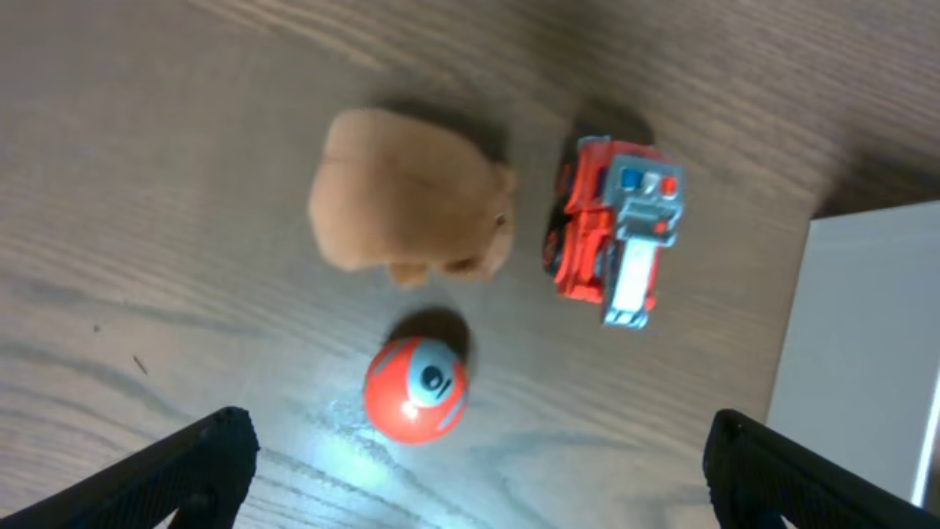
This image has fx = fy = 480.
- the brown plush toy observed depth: 0.216 metres
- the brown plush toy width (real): 0.101 metres
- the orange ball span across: 0.054 metres
